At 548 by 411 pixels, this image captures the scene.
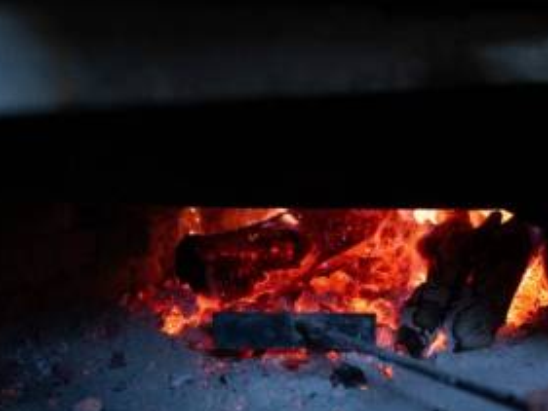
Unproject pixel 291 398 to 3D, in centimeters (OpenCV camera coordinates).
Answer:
(2, 27, 152)

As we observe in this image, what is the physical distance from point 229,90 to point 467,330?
0.97 metres

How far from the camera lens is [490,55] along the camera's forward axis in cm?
102

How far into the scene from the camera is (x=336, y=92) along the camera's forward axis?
903 mm

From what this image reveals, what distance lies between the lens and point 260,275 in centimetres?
192

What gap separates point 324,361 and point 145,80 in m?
0.97

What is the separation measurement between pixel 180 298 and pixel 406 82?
1.05 m

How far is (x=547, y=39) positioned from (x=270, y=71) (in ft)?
1.22

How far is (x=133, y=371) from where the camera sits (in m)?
1.66

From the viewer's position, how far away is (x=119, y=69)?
0.73 meters

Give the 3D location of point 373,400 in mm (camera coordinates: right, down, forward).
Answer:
(136, 268, 1498)

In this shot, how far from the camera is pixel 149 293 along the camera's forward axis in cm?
195

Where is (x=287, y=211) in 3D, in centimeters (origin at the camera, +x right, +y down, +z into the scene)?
(3, 1, 202)

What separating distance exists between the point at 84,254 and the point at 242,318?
37 cm

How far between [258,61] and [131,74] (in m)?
0.12

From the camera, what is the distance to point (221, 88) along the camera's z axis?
804 mm

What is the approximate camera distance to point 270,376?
160 centimetres

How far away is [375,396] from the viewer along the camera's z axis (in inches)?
59.6

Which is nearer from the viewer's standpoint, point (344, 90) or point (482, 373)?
point (344, 90)

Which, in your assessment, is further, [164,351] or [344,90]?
[164,351]
